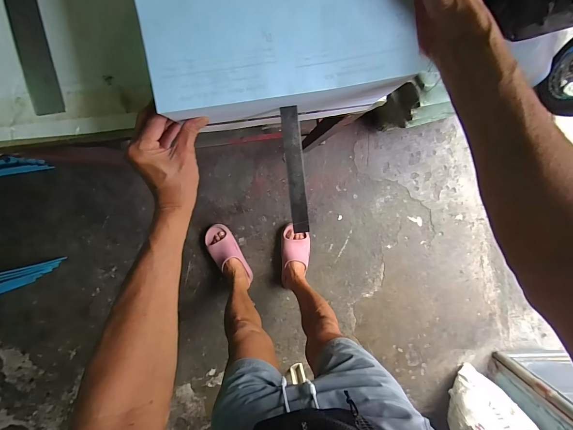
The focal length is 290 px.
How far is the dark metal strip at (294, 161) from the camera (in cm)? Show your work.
Edge pixels: (288, 106), (302, 233)
Actual span: about 16.6 cm
Span in the image = sqrt((302 - 288)^2 + (233 - 106)^2) = 128 px
Distance = focal length * actual span / span in the image = 290 * 16.6 / 128 = 37.6 cm
